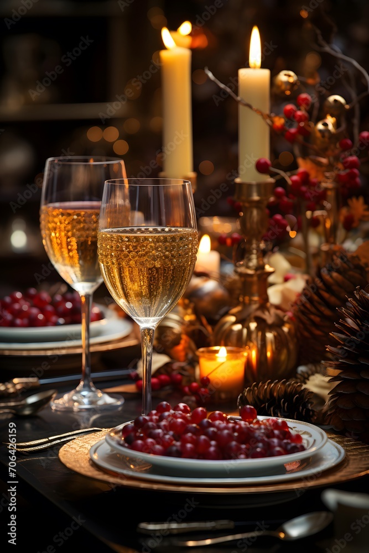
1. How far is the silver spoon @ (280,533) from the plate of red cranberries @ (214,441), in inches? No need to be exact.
4 inches.
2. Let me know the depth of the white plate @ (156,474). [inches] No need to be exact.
39 inches.
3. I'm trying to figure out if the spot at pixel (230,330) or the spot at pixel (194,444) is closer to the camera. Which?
The spot at pixel (194,444).
